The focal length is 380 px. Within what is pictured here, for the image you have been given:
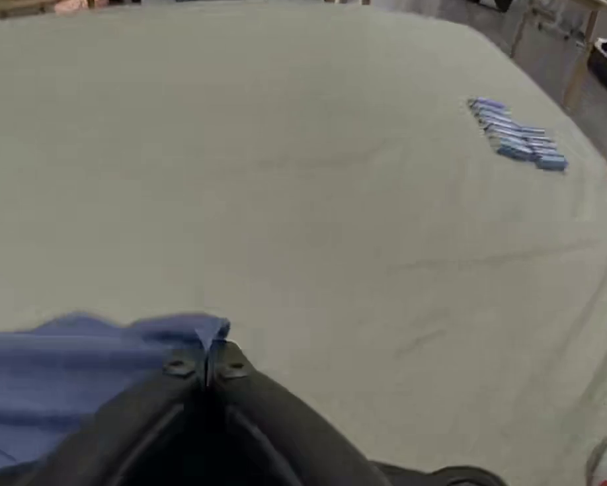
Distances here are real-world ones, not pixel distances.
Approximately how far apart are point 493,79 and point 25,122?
2.471 feet

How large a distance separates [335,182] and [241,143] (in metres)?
0.104

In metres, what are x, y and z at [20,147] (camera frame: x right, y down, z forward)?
(-0.300, -0.095, 0.312)

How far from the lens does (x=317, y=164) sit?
373mm

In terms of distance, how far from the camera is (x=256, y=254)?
0.978ft

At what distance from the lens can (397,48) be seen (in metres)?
0.603

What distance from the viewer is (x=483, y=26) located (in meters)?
2.939

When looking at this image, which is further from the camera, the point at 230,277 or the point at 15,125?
the point at 15,125

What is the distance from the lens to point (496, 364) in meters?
0.278

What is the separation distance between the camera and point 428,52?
61.9cm

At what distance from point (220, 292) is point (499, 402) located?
235 millimetres

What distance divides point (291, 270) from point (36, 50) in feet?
1.833

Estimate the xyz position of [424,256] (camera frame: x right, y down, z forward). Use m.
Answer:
(0.107, 0.014, 0.329)

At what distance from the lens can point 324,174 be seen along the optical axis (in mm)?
367

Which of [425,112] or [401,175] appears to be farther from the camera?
[425,112]

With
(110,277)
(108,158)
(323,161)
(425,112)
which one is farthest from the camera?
(425,112)

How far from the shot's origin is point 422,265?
0.323 metres

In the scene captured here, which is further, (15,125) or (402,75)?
(402,75)

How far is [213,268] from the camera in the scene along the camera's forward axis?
28.3 cm

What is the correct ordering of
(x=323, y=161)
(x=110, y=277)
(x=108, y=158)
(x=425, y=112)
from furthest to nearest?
1. (x=425, y=112)
2. (x=323, y=161)
3. (x=108, y=158)
4. (x=110, y=277)

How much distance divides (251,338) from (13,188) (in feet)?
0.872

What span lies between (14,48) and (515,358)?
2.653 ft

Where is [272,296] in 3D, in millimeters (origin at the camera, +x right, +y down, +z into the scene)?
(-22, 40, 280)
